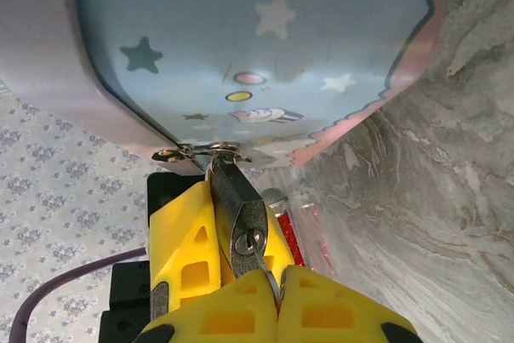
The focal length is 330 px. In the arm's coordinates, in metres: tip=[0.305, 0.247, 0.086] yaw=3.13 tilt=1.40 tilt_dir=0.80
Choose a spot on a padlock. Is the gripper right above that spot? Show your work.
Padlock: pixel (245, 223)
Going straight down, the gripper lands at: (497, 223)
Error right in the image ≈ -0.022 m
Error up in the image ≈ -0.011 m
Image right, in the arm's axes = (cos(yaw), sin(yaw)) = (cos(3.13), sin(3.13)) = (-1.000, 0.012)
Image up, in the arm's axes = (-sin(yaw), cos(yaw)) = (-0.012, -1.000)
Move = error right · image right + error up · image up = -0.022 · (-1.000, 0.012) + (-0.011) · (-0.012, -1.000) = (0.022, 0.011) m
Target = tip + move = (0.305, 0.247) + (0.022, 0.011) = (0.327, 0.258) m
Distance to move = √(0.022² + 0.011²) = 0.025 m
Lined up (within 0.02 m)? 0.025 ≥ 0.02, so no
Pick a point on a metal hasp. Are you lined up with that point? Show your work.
Metal hasp: pixel (208, 152)
Going straight down, the gripper lands at: (497, 223)
Error right in the image ≈ -0.050 m
Error up in the image ≈ -0.014 m (as if seen from straight overhead; perspective puts the point's pixel above the landing spot)
Image right, in the arm's axes = (cos(yaw), sin(yaw)) = (cos(3.13), sin(3.13)) = (-1.000, 0.012)
Image up, in the arm's axes = (-sin(yaw), cos(yaw)) = (-0.012, -1.000)
Move = error right · image right + error up · image up = -0.050 · (-1.000, 0.012) + (-0.014) · (-0.012, -1.000) = (0.050, 0.013) m
Target = tip + move = (0.305, 0.247) + (0.050, 0.013) = (0.355, 0.260) m
Distance to move = √(0.050² + 0.013²) = 0.052 m
Lined up (within 0.02 m)? 0.052 ≥ 0.02, so no
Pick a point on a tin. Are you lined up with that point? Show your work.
Tin: pixel (256, 33)
Going straight down, the gripper lands at: (497, 223)
Error right in the image ≈ -0.042 m
Error up in the image ≈ 0.053 m
Image right, in the arm's axes = (cos(yaw), sin(yaw)) = (cos(3.13), sin(3.13)) = (-1.000, 0.012)
Image up, in the arm's axes = (-sin(yaw), cos(yaw)) = (-0.012, -1.000)
Move = error right · image right + error up · image up = -0.042 · (-1.000, 0.012) + 0.053 · (-0.012, -1.000) = (0.041, -0.054) m
Target = tip + move = (0.305, 0.247) + (0.041, -0.054) = (0.346, 0.193) m
Distance to move = √(0.041² + (-0.054)²) = 0.068 m
Lined up (within 0.02 m)? 0.068 ≥ 0.02, so no
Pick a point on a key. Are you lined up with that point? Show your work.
Key: pixel (259, 259)
Going straight down, the gripper lands at: (497, 223)
Error right in the image ≈ -0.010 m
Error up in the image ≈ -0.022 m
Image right, in the arm's axes = (cos(yaw), sin(yaw)) = (cos(3.13), sin(3.13)) = (-1.000, 0.012)
Image up, in the arm's axes = (-sin(yaw), cos(yaw)) = (-0.012, -1.000)
Move = error right · image right + error up · image up = -0.010 · (-1.000, 0.012) + (-0.022) · (-0.012, -1.000) = (0.010, 0.022) m
Target = tip + move = (0.305, 0.247) + (0.010, 0.022) = (0.315, 0.269) m
Distance to move = √(0.010² + 0.022²) = 0.024 m
Lined up (within 0.02 m)? 0.024 ≥ 0.02, so no
